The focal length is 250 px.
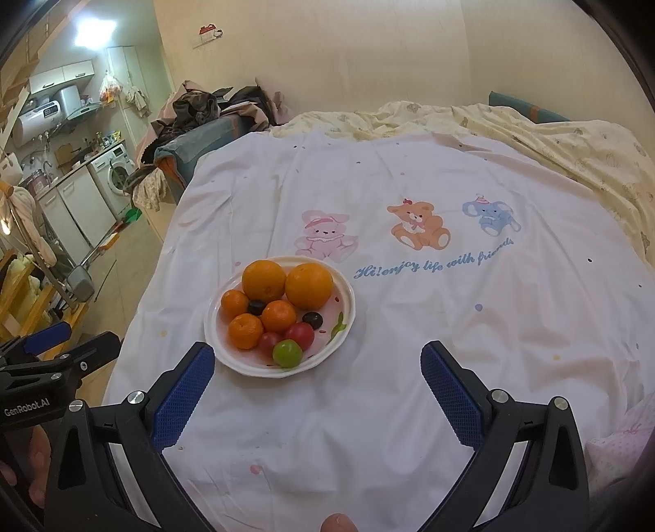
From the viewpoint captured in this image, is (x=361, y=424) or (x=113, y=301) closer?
(x=361, y=424)

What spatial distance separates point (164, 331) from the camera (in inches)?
11.64

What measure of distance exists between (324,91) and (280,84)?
0.929 feet

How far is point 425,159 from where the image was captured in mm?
600

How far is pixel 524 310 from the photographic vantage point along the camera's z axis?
24.3cm

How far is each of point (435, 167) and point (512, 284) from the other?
0.406 m

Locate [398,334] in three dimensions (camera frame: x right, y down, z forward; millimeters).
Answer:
(91, 70, 269)

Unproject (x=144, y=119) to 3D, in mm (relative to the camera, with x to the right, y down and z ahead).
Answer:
(-2109, -1864, 2100)

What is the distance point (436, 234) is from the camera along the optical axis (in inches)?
15.22

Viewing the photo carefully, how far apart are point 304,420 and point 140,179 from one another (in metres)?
0.973

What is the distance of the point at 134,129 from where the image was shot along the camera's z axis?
2.008 metres

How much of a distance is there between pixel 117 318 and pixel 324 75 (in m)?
1.903

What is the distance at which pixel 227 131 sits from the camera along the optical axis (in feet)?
2.505

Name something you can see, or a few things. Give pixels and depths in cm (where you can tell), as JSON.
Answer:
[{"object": "yellow blanket", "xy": [573, 143]}, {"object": "sheet", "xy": [409, 327], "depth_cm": 27.5}]

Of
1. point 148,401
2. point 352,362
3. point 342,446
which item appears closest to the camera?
point 148,401

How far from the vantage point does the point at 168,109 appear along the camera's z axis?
79.5cm

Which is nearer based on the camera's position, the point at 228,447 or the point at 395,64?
the point at 228,447

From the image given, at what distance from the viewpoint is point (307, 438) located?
204mm
